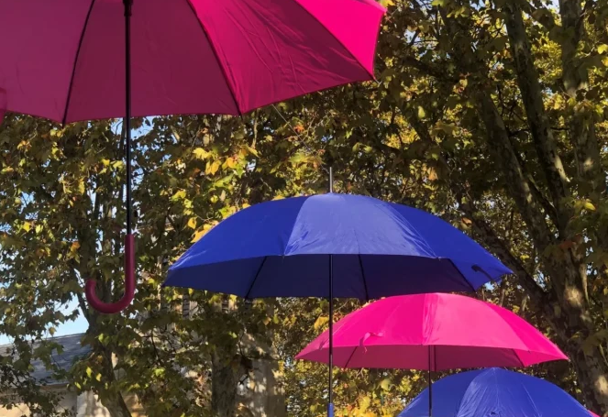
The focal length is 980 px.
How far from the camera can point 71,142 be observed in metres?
15.2

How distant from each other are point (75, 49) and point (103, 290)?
11233mm

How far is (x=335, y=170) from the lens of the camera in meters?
13.1

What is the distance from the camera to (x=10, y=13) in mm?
4223

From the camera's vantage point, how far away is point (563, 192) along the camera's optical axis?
11.4 metres

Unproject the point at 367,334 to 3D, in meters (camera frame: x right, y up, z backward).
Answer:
(0.51, -1.01, -7.95)

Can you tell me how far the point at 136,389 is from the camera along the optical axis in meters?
13.8

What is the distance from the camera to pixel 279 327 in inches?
569

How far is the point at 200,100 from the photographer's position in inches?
191

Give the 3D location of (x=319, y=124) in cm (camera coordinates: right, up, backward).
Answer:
(19, 106, -1234)

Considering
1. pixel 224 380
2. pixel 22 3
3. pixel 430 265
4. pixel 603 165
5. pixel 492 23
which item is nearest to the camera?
pixel 22 3

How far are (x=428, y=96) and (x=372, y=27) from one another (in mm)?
7165

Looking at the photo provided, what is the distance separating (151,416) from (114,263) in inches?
86.0

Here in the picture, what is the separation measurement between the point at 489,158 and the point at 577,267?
7.11 ft

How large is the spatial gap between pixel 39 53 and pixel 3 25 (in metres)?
0.27

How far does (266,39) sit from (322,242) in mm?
1431

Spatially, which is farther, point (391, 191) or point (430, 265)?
point (391, 191)

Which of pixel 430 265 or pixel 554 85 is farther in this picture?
pixel 554 85

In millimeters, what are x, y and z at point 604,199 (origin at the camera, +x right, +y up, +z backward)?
(2986, 94, -9908)

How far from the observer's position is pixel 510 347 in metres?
7.48

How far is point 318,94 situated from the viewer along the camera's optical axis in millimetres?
12410

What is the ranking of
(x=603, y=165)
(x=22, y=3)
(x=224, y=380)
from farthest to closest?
1. (x=224, y=380)
2. (x=603, y=165)
3. (x=22, y=3)

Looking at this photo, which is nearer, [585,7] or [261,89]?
[261,89]
